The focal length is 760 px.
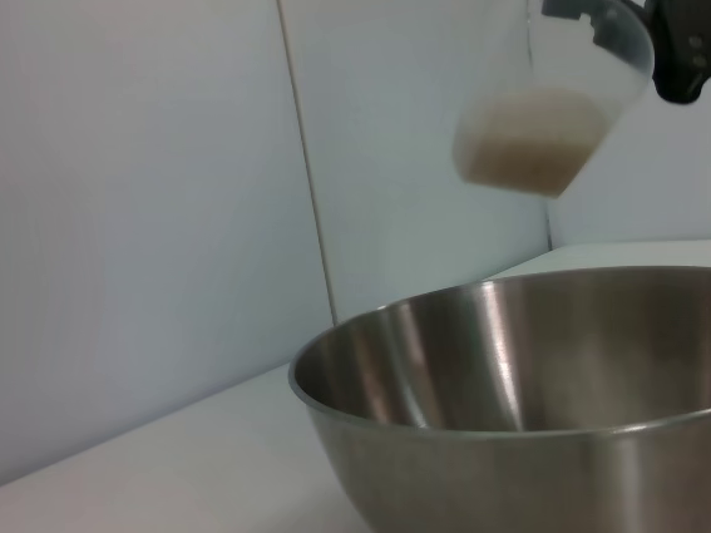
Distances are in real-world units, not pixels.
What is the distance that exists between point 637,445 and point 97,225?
44.3 cm

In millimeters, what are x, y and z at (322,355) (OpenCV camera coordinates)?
(-15, 41, 351)

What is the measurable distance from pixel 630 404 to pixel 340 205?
397 millimetres

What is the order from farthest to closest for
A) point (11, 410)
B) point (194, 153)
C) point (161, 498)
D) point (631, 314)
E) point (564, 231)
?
point (564, 231), point (194, 153), point (11, 410), point (161, 498), point (631, 314)

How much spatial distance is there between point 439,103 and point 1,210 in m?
0.470

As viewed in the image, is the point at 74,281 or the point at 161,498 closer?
the point at 161,498

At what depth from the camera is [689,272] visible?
361 mm

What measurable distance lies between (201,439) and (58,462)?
4.01 inches

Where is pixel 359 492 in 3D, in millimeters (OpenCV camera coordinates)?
(1, 78, 262)

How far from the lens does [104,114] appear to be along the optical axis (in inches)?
21.94

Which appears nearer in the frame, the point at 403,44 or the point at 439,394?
the point at 439,394

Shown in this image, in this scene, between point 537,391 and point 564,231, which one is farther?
point 564,231

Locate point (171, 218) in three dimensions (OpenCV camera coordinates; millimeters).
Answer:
(-144, -37, 596)

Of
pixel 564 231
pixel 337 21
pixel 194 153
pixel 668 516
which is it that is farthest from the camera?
pixel 564 231

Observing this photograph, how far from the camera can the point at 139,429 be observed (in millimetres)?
563

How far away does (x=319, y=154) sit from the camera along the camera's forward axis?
2.302 feet

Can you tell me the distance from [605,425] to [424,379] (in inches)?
3.55

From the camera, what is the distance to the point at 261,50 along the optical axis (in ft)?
2.146

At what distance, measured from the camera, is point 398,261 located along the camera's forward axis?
2.553 feet

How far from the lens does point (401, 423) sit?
37.4 cm

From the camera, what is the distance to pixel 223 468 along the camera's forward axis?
1.523ft

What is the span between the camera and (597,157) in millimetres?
902

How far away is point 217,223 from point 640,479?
466mm
